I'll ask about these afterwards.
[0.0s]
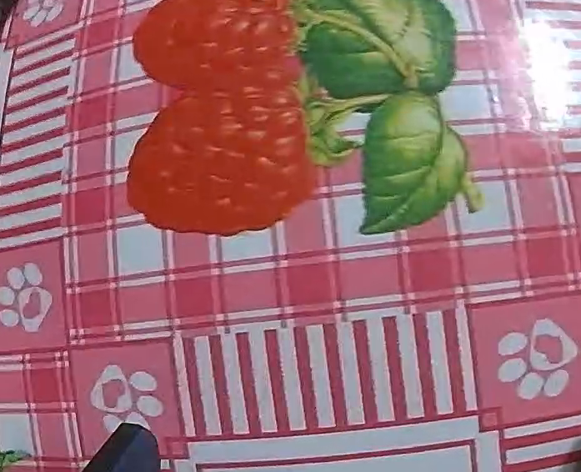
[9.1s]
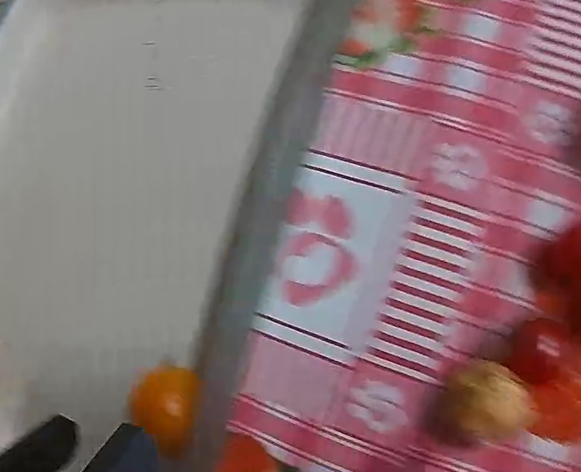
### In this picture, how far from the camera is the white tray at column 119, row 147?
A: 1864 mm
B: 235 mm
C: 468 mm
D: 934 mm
B: 235 mm

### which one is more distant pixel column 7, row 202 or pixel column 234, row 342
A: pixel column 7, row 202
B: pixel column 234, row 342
A: pixel column 7, row 202

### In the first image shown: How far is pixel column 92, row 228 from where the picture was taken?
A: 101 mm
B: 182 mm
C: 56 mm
A: 101 mm

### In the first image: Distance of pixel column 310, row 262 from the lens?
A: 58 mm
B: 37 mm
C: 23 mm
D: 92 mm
D: 92 mm

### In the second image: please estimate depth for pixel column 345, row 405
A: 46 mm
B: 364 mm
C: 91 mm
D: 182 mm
D: 182 mm

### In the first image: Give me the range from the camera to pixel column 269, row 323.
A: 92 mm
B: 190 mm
A: 92 mm

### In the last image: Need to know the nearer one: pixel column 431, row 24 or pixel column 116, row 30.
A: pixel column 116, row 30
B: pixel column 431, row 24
B: pixel column 431, row 24

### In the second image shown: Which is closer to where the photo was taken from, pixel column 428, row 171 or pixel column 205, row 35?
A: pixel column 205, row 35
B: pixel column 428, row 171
B: pixel column 428, row 171

